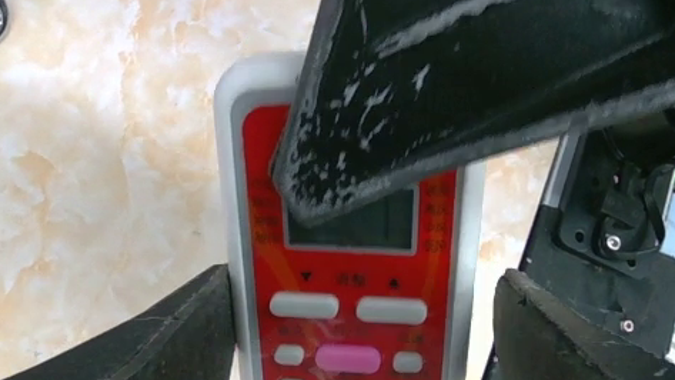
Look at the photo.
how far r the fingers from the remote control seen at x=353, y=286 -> about 1.7 centimetres
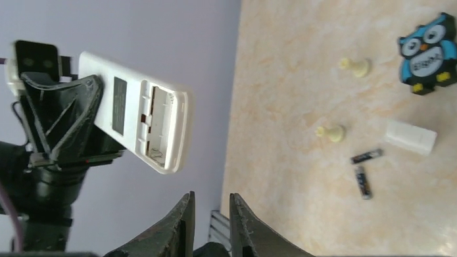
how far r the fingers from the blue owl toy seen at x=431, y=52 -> about 28.2 centimetres
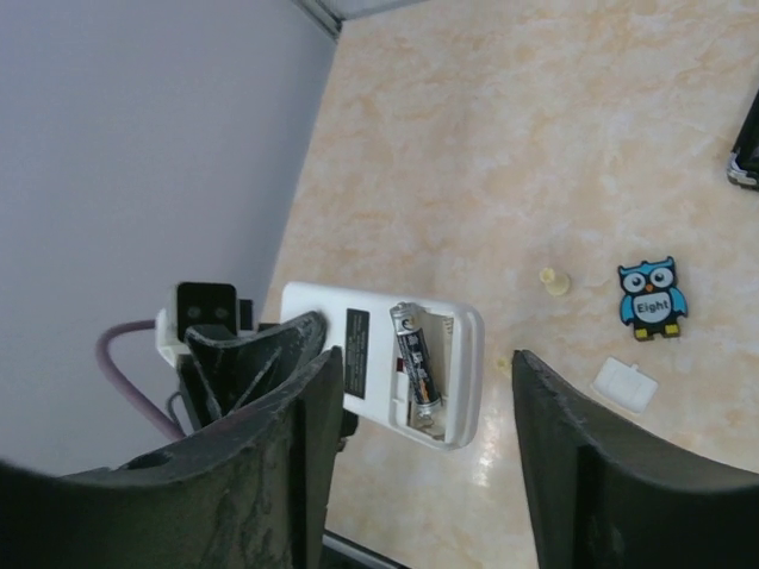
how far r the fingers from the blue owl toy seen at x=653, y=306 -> about 35.0 centimetres
